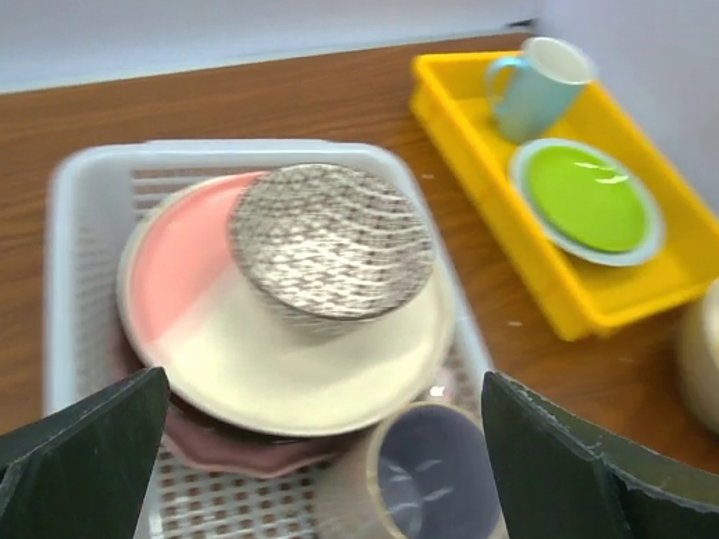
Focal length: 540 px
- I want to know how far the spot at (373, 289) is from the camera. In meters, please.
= 0.324
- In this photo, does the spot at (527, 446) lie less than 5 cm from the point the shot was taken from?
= Nope
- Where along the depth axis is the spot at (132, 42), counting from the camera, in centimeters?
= 59.2
